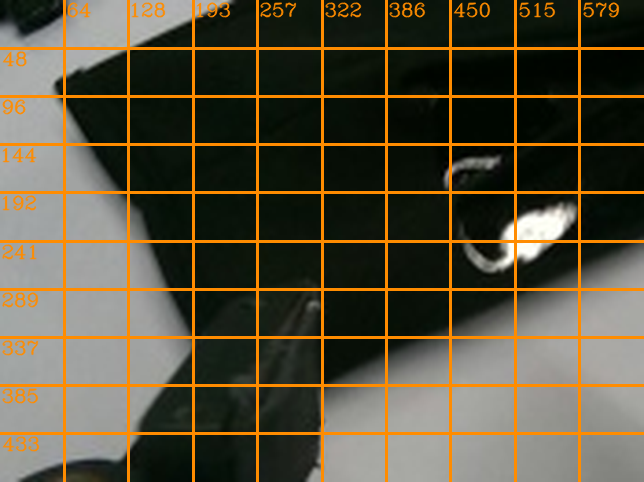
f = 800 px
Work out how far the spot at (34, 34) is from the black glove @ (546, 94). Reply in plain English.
The vector from the spot at (34, 34) to the black glove @ (546, 94) has a length of 5.1 inches.
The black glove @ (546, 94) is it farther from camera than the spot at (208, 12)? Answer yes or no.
No.
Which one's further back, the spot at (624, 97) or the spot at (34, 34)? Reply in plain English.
Of the two, the spot at (624, 97) and the spot at (34, 34), the farther is the spot at (34, 34).
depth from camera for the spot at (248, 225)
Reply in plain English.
From the lens, the spot at (248, 225) is about 6.2 inches away.
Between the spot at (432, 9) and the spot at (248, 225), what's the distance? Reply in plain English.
Going straight from the spot at (432, 9) to the spot at (248, 225) covers 2.7 inches.
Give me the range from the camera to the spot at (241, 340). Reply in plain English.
Along the camera's viewing axis, the spot at (241, 340) is 3.4 inches out.
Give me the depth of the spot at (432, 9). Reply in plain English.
In camera coordinates, the spot at (432, 9) has a depth of 7.2 inches.
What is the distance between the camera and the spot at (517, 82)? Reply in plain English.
Seen from the camera, the spot at (517, 82) lies at a depth of 6.4 inches.
